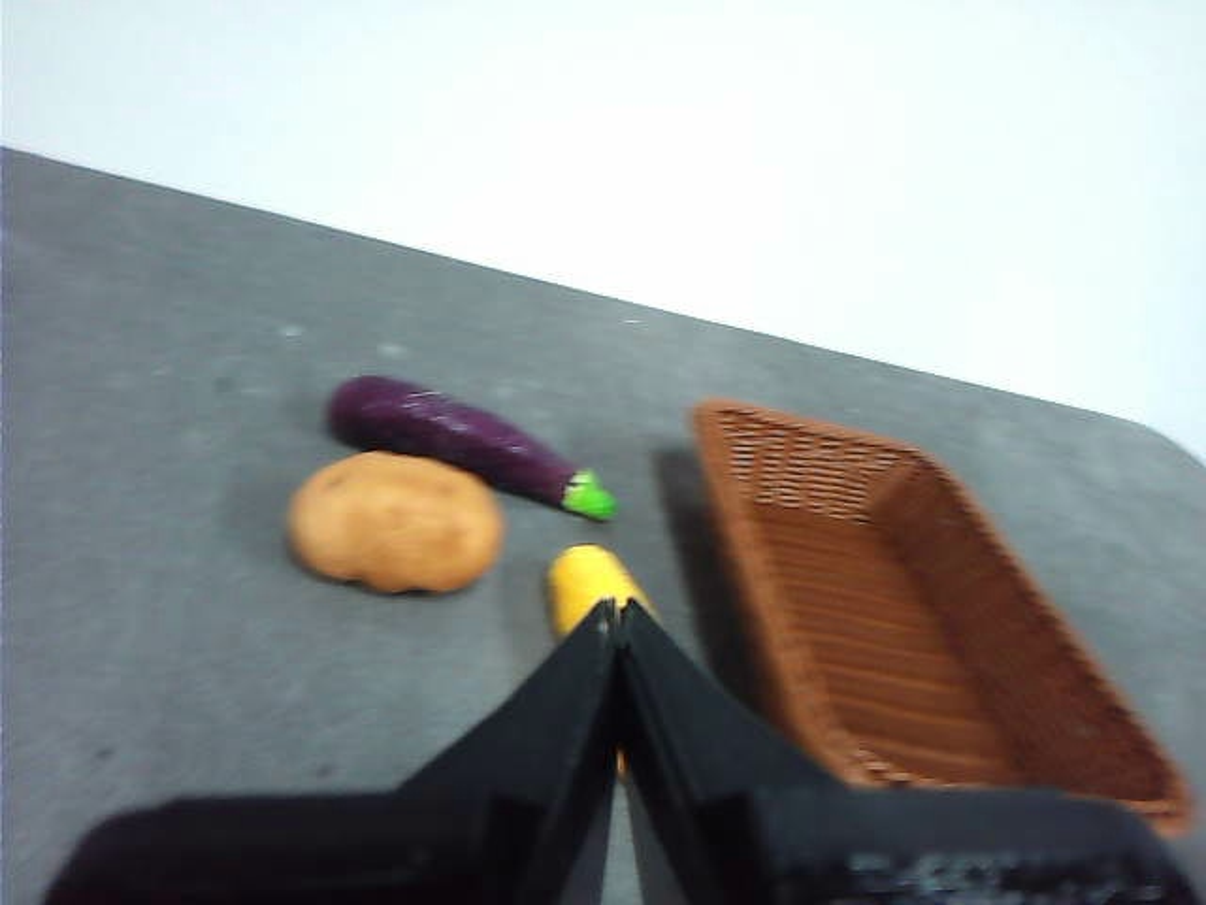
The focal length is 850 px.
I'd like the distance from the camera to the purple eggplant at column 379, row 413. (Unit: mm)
It's roughly 468 millimeters from the lens.
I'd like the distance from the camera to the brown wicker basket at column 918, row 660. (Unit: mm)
It's roughly 488 millimeters from the lens.
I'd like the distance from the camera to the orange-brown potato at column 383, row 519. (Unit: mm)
It's roughly 368 millimeters from the lens.
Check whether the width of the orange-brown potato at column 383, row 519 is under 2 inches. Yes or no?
No
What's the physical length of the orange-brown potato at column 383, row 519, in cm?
Somewhere around 9.3 centimeters.
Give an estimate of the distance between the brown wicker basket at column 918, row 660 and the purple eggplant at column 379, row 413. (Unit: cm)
Looks like 33.2 centimeters.
